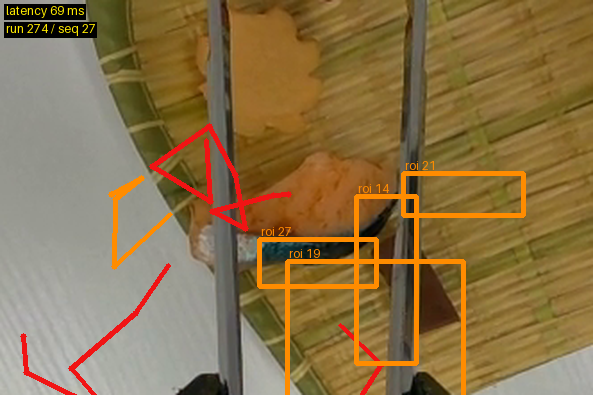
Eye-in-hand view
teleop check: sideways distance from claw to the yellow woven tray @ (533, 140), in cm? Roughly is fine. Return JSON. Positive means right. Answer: {"right_cm": 8}
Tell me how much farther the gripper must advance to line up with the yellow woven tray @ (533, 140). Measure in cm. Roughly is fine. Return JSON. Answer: {"value_cm": 12}
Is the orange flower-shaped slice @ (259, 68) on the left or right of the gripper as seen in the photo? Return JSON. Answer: {"value": "left"}
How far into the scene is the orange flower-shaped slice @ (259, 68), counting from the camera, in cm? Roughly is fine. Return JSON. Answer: {"value_cm": 23}
